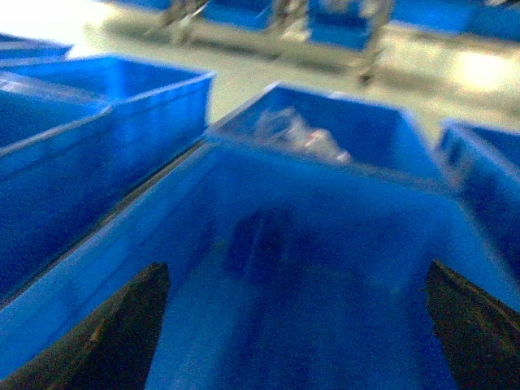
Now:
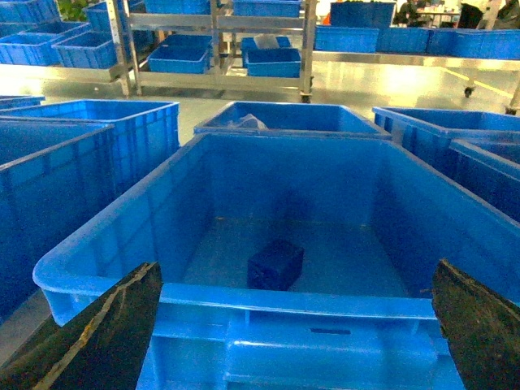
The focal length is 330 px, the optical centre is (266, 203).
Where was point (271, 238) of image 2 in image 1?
[273, 290]
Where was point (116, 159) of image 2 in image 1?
[117, 147]
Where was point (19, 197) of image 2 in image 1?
out of view
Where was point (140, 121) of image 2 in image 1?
[157, 100]
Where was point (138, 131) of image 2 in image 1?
[152, 112]
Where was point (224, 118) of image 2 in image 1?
[256, 109]
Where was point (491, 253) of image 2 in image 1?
out of view
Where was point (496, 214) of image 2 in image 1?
out of view
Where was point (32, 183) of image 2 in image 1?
out of view
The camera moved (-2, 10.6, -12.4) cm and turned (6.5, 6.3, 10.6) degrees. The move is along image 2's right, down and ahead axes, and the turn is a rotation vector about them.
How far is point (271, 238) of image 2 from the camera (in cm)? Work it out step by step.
Match in image 1: (273, 290)
Lens distortion: small
Corrected for the turn = (273, 290) rotated by (-6.5, -6.3, -10.6) degrees = (256, 332)
Disparity in y = 332 - 238 = 94 px
Pixels from centre = 332 - 203 = 129 px
Depth = (focal length × move down - pixels from centre × move ahead) / disparity = (330 × 10.6 - 129 × (-12.4)) / 94 = (3498 - (-1599.6)) / 94 = 5097.6 / 94 = 54.2 cm
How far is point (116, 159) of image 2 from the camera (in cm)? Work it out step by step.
Match in image 1: (117, 147)
Lens distortion: small
Corrected for the turn = (117, 147) rotated by (-6.5, -6.3, -10.6) degrees = (68, 216)
Disparity in y = 216 - 159 = 57 px
Pixels from centre = 216 - 203 = 13 px
Depth = (focal length × move down - pixels from centre × move ahead) / disparity = (330 × 10.6 - 13 × (-12.4)) / 57 = (3498 - (-161.2)) / 57 = 3659.2 / 57 = 64.2 cm
